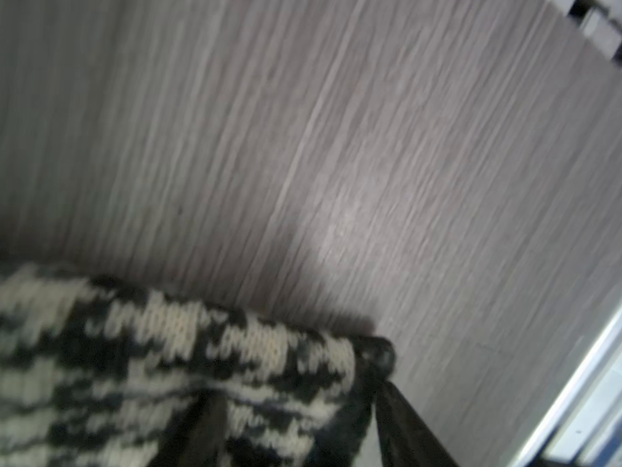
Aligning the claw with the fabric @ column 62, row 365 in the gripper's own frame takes 0.059 metres left and 0.031 metres up.
